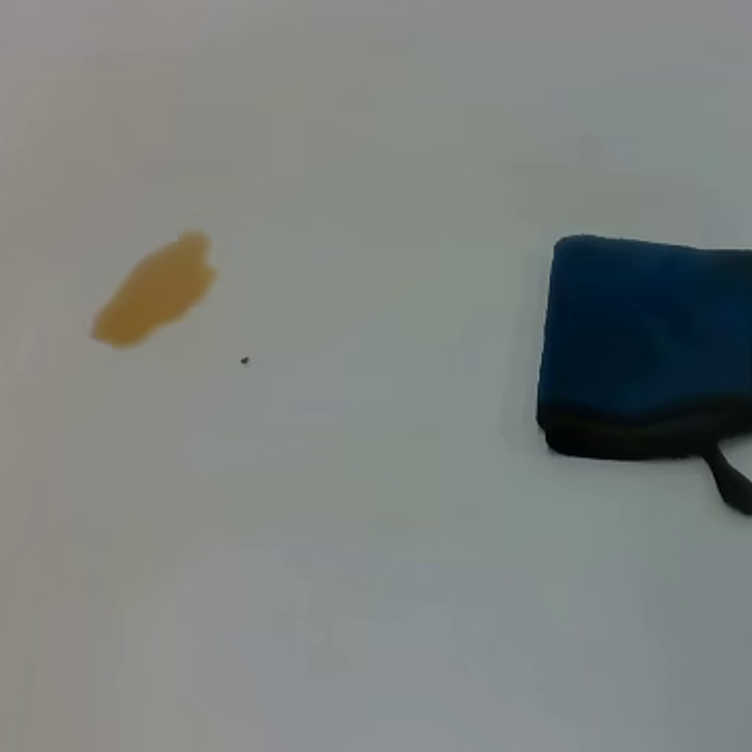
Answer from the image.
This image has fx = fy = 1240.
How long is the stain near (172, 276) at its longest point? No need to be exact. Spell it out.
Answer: three inches
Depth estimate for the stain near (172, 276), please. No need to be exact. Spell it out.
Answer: twenty-five inches
